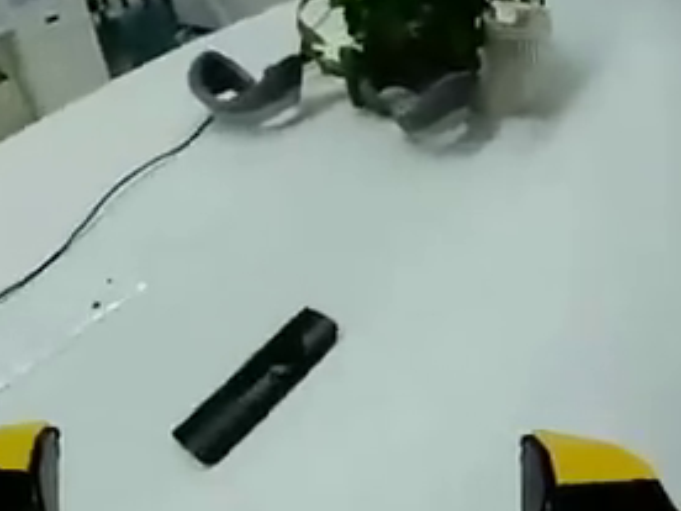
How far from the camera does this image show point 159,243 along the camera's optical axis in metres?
0.529

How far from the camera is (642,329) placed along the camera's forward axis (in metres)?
0.361

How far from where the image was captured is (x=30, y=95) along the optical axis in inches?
84.97

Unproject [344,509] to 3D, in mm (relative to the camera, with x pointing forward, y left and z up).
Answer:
(306, -5, -163)

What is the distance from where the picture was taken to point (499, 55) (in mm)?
565

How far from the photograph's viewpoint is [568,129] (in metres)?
0.568

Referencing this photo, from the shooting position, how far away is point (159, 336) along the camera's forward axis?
0.434 meters

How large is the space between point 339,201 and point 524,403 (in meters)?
0.287

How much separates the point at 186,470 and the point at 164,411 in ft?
0.190

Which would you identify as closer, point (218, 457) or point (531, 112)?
point (218, 457)

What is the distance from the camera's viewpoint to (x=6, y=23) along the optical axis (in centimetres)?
190.3

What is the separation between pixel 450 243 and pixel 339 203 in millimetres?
129

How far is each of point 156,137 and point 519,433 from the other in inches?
24.41

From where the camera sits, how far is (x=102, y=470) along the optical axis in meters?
0.339

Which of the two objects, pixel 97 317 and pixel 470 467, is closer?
pixel 470 467

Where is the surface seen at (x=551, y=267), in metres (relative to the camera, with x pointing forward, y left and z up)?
(0.426, -0.182, -0.015)

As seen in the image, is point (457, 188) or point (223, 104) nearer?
point (457, 188)
